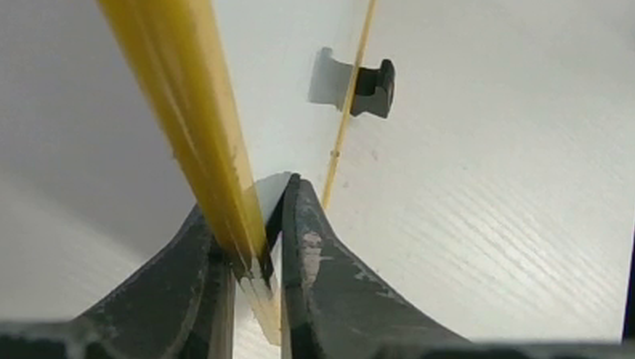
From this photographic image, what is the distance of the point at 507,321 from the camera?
343 mm

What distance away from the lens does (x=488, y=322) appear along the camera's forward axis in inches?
13.19

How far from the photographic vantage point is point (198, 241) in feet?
0.350

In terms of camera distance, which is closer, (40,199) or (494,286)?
(40,199)

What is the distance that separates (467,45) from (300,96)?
119mm

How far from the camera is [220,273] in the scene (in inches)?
3.92

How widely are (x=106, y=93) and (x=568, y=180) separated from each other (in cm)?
26.3

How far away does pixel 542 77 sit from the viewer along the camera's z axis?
40.0cm

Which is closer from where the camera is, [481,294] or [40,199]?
[40,199]

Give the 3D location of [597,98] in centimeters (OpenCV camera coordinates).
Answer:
(16.8, -5.0, 42.8)

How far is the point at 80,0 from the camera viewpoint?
0.243m

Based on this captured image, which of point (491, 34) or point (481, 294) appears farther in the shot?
point (491, 34)

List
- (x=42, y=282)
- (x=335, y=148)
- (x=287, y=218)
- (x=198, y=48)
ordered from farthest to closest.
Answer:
1. (x=335, y=148)
2. (x=42, y=282)
3. (x=287, y=218)
4. (x=198, y=48)

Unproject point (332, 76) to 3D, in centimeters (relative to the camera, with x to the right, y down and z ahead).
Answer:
(0.6, -4.6, 30.4)

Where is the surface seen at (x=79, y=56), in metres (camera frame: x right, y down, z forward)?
(-0.085, -0.044, 0.238)

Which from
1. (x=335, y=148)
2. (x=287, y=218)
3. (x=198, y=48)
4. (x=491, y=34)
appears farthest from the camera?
(x=491, y=34)

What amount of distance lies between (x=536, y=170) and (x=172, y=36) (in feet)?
1.122

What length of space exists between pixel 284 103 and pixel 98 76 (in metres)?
0.078

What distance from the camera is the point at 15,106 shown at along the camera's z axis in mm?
222

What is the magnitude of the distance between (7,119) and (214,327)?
170 mm

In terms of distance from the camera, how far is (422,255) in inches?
12.52

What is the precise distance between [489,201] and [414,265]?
0.206 ft

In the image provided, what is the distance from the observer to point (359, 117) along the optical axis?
312 millimetres
